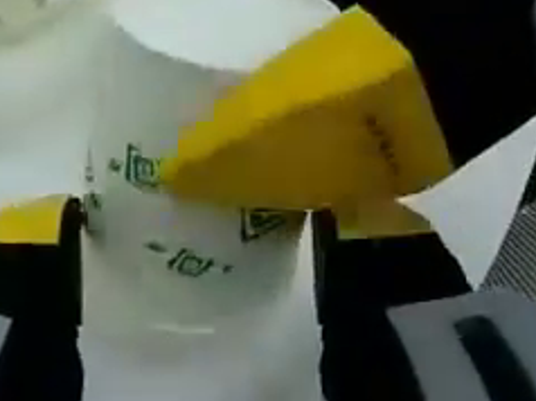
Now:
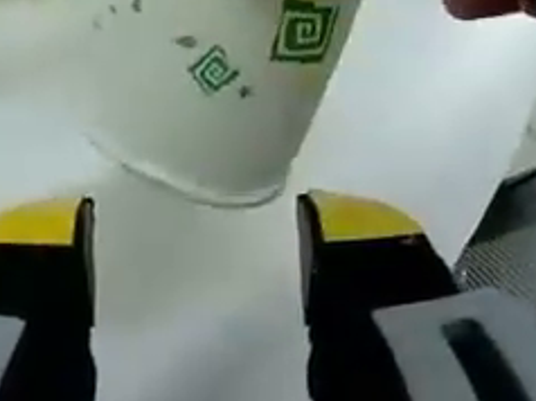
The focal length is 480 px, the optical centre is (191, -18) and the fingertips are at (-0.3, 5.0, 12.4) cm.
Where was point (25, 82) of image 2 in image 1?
[36, 133]
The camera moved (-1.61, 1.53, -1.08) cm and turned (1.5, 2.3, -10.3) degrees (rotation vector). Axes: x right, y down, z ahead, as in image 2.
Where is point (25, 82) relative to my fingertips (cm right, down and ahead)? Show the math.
Match in image 1: (36, 133)
Lens distortion: too large to triangulate
Estimated depth ≈ 23.0 cm
Right of the camera ≈ -8.4 cm
Down from the camera ≈ 5.0 cm
From the fingertips = (right, down, depth) - fingertips = (-8.4, 5.0, 23.0) - (-0.3, 5.0, 12.4) = (-8.1, 0.0, 10.6) cm
Between the fingers? no
